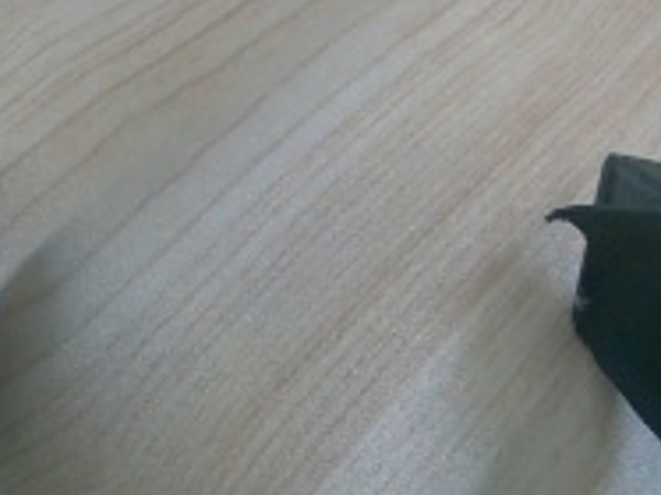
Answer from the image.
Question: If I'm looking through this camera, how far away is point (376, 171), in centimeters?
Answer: Point (376, 171) sits about 11.7 centimeters away.

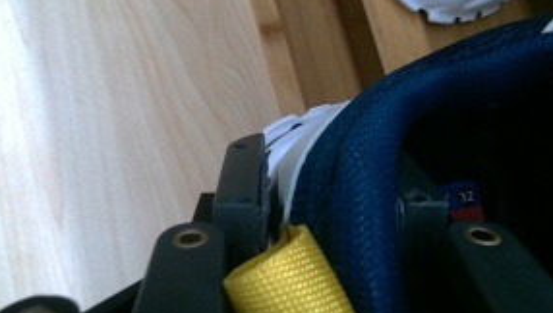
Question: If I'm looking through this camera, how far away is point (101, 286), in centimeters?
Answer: Point (101, 286) sits about 32.2 centimeters away.

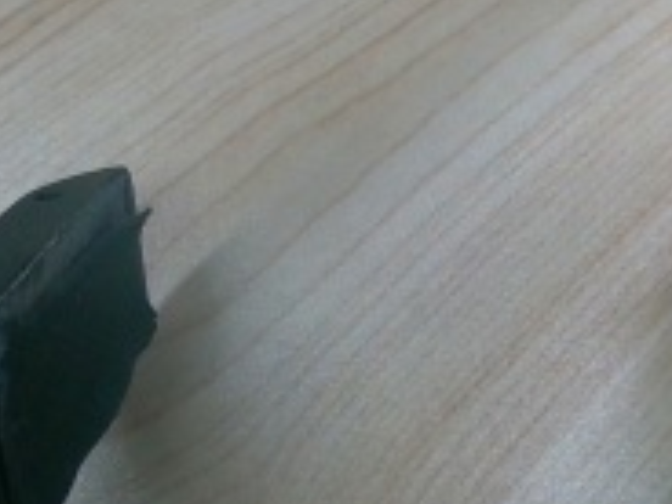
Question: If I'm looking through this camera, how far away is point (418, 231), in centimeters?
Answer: Point (418, 231) sits about 11.2 centimeters away.

